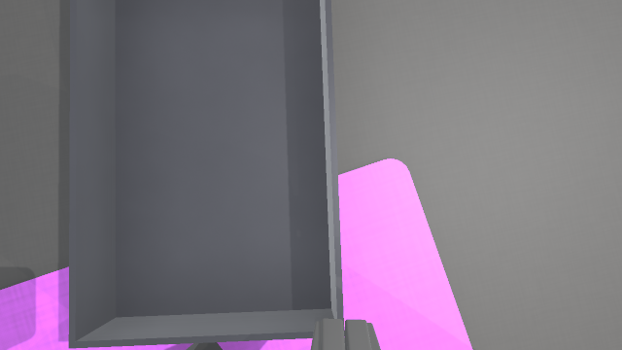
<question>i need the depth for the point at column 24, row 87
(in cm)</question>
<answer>approx. 26.0 cm</answer>
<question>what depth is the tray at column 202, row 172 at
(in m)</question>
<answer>approx. 0.252 m</answer>
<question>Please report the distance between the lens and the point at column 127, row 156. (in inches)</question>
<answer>approx. 9.9 in</answer>
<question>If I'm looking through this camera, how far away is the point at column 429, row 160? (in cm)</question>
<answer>approx. 26.2 cm</answer>
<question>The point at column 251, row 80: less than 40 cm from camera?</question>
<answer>yes</answer>
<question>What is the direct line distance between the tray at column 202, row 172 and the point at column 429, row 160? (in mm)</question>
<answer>approx. 133 mm</answer>
